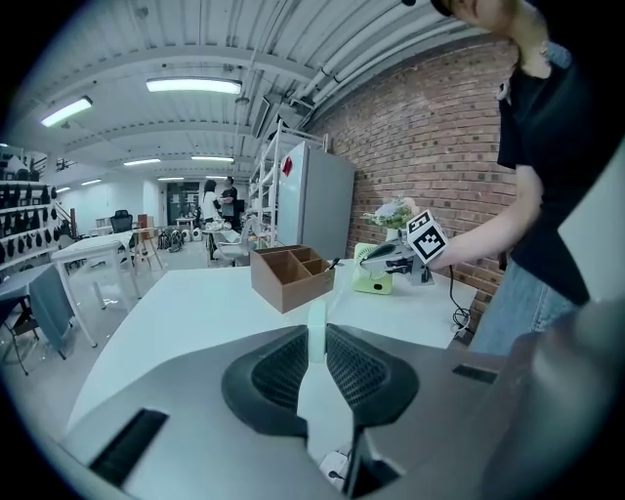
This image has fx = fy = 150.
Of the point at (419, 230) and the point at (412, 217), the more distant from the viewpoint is the point at (412, 217).
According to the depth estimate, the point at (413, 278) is 307 millimetres from the camera.
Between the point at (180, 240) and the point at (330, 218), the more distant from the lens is the point at (180, 240).
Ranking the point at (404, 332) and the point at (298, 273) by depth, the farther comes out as the point at (298, 273).
